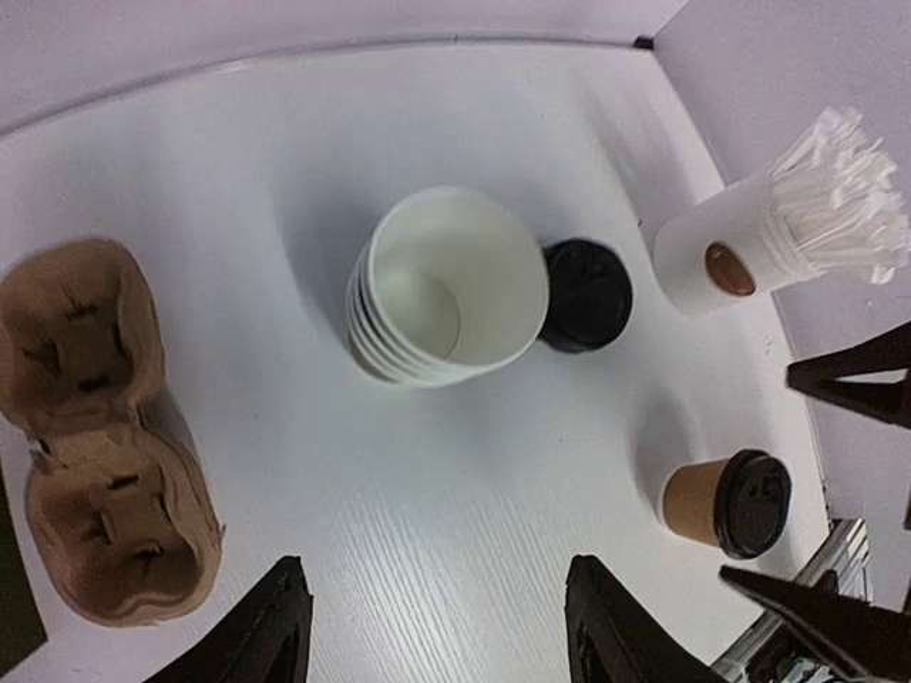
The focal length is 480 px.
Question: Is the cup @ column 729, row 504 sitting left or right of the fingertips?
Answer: Right.

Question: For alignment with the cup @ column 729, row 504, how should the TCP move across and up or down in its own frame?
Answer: Right by 21.2 centimetres; down by 15.5 centimetres.

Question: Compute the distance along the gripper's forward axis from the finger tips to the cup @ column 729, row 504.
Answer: Approx. 15.6 centimetres.

